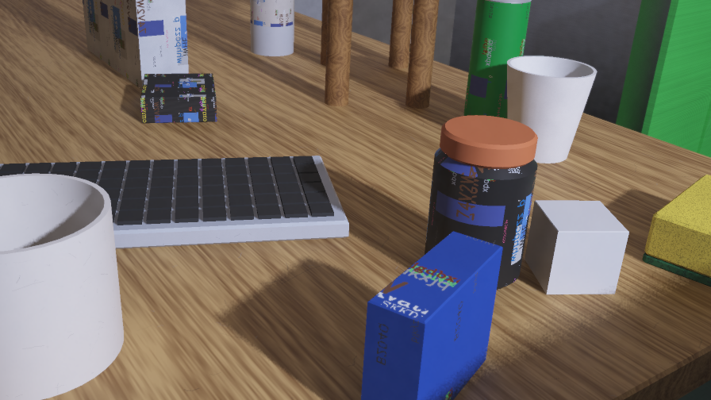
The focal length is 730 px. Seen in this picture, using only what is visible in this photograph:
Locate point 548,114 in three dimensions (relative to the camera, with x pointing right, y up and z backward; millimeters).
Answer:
(173, 76, -653)

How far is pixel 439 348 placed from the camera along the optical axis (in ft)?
1.078

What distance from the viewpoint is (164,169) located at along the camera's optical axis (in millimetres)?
578

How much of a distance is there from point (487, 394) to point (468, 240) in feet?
0.261

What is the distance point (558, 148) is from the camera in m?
0.673

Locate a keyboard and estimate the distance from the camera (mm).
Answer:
(210, 199), 532 mm

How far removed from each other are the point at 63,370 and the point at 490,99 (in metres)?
0.518

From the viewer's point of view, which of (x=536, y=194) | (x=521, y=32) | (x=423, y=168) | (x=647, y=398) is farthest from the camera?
(x=521, y=32)

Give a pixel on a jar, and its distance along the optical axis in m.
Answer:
(484, 186), 0.428 m

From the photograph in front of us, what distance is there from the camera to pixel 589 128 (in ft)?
2.564

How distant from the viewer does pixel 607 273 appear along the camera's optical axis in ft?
1.523

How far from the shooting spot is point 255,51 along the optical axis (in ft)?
3.291

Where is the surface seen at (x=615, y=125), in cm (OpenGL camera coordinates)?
(28.3, 8.1, -79.4)

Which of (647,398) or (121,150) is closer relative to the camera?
(647,398)

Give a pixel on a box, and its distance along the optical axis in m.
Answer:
[432, 323], 0.312 m

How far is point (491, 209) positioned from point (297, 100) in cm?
42.9

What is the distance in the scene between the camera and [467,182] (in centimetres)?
43.1

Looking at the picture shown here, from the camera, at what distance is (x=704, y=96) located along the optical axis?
5.287ft

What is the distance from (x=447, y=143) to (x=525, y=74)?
0.241 m

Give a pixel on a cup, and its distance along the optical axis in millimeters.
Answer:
[548,100], 646 millimeters

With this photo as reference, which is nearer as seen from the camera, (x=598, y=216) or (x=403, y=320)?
(x=403, y=320)
